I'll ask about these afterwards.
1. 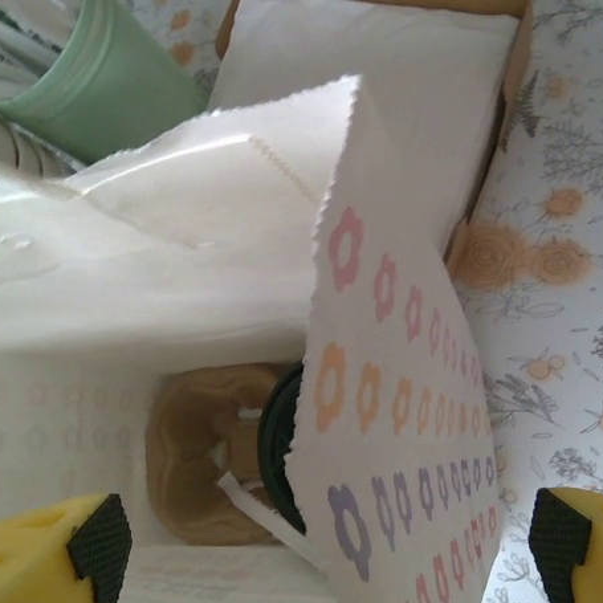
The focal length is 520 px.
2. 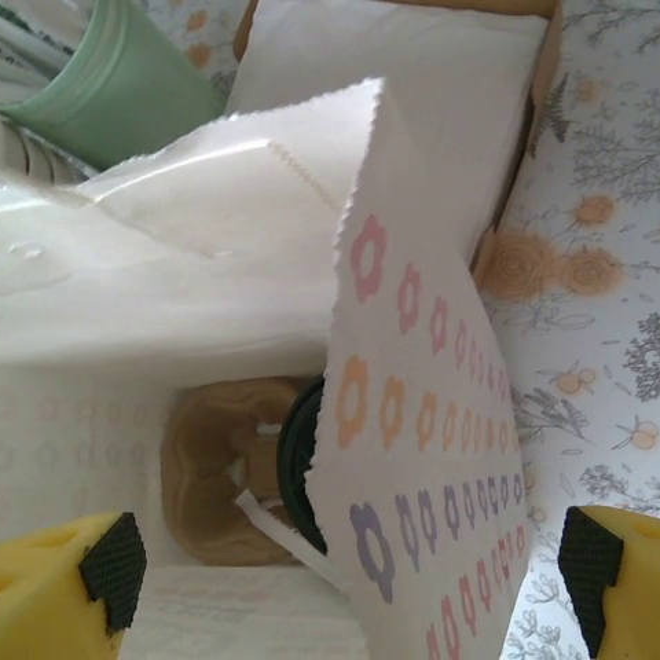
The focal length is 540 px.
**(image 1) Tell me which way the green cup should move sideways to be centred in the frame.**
right

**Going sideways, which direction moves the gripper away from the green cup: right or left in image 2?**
right

